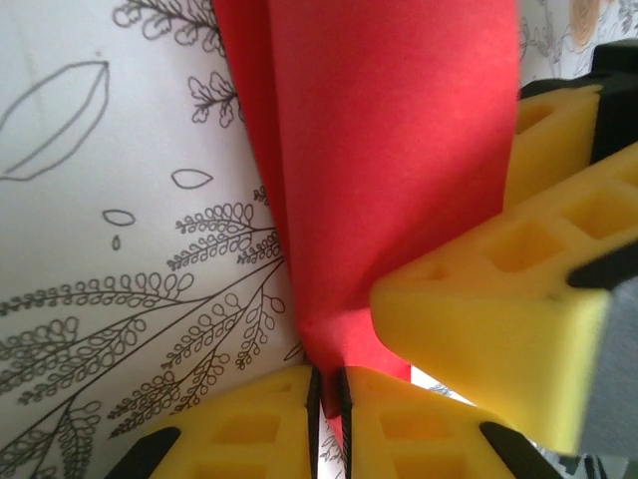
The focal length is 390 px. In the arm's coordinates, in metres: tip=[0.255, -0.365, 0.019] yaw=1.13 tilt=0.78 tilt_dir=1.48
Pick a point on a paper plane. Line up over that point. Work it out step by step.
Paper plane: pixel (390, 170)
Going straight down, the gripper lands at: (329, 382)
Gap right in the image ≈ -0.001 m
Gap up in the image ≈ 0.051 m
Image right, in the arm's axes = (cos(yaw), sin(yaw)) = (cos(1.13), sin(1.13)) = (0.427, 0.904)
Image up, in the arm's axes = (-sin(yaw), cos(yaw)) = (-0.904, 0.427)
Move = gap right × image right + gap up × image up = -0.001 × (0.427, 0.904) + 0.051 × (-0.904, 0.427) = (-0.047, 0.021) m
New position = tip + move = (0.255, -0.365) + (-0.047, 0.021) = (0.208, -0.344) m
Length of the move = √((-0.047)² + 0.021²) = 0.051 m
Lined up before the move (within 0.02 m)? 0.051 ≥ 0.02, so no
